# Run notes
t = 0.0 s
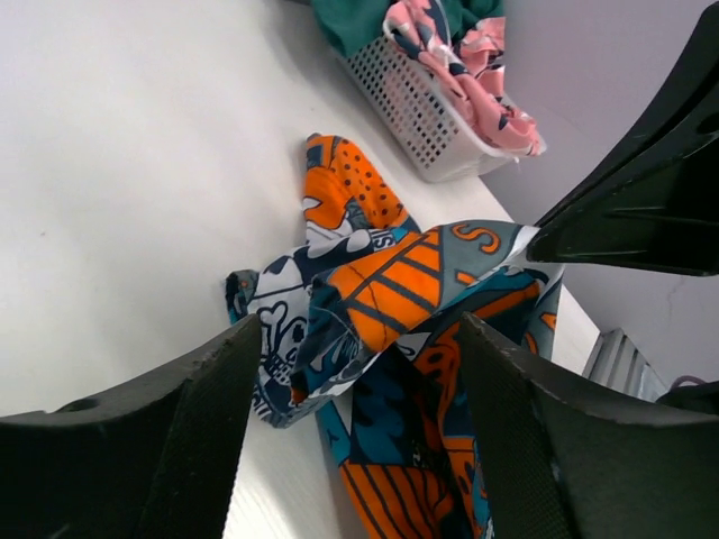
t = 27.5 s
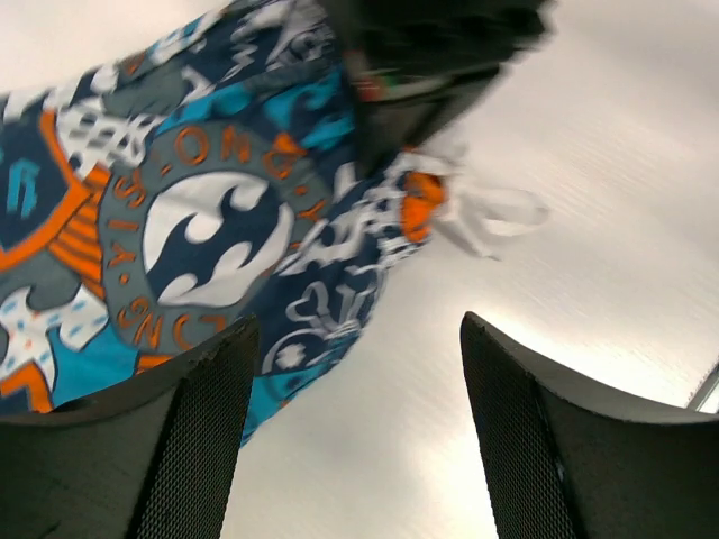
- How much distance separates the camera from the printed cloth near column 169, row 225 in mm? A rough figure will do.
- 276 millimeters
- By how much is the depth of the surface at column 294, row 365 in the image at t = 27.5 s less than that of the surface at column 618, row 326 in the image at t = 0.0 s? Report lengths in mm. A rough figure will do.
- 509 millimeters
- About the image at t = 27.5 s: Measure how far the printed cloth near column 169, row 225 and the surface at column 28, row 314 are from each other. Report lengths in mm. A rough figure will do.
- 108 millimeters
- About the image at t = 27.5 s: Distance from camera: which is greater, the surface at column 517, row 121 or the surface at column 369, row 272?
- the surface at column 517, row 121
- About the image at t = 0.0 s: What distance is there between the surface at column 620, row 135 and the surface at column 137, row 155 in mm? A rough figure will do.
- 653 millimeters
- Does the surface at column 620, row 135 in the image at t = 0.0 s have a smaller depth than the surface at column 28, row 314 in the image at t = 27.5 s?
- no
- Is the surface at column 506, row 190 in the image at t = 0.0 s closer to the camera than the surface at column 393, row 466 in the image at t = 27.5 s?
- no
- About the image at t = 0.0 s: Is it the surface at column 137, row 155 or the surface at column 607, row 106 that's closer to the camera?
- the surface at column 137, row 155
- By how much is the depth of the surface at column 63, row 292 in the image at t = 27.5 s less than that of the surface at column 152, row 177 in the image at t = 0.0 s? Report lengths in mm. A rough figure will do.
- 65 millimeters
